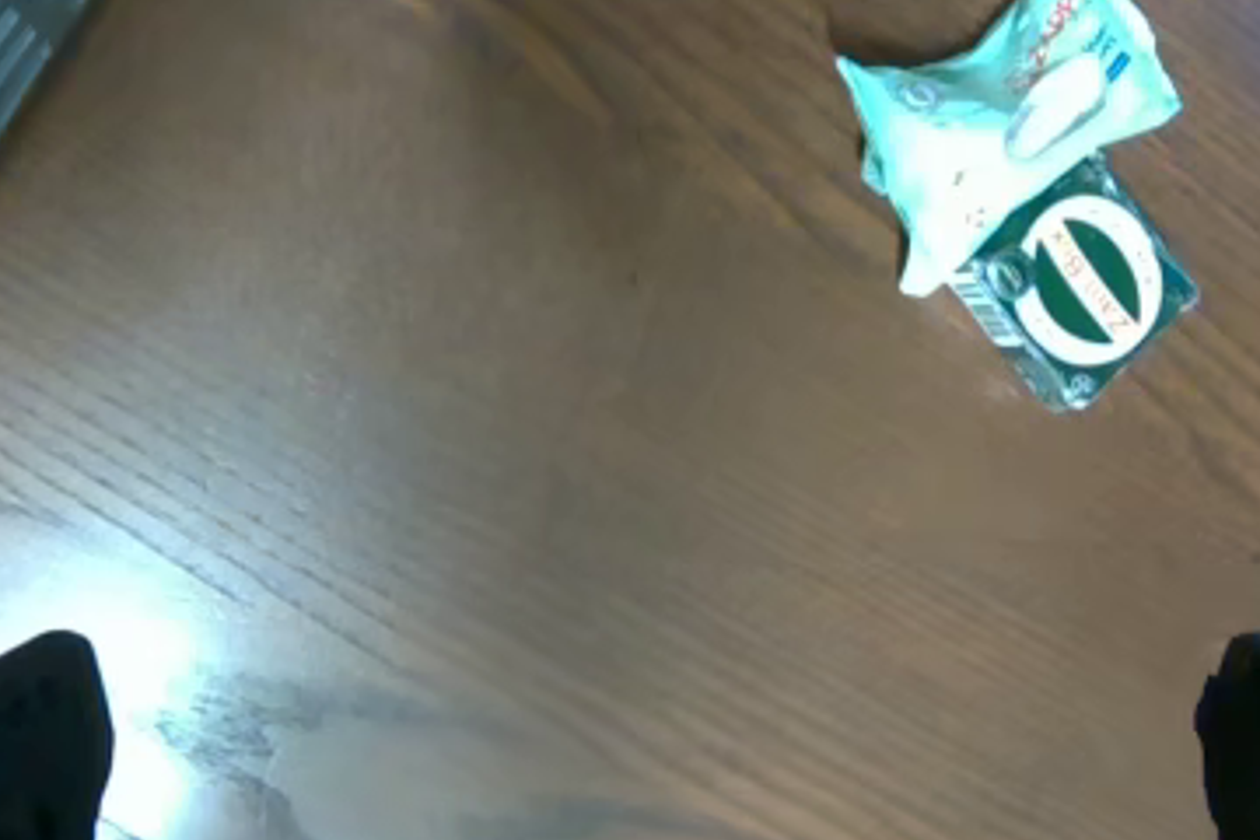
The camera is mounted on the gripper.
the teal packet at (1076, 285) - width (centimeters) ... 6.5
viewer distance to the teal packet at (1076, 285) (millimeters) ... 375
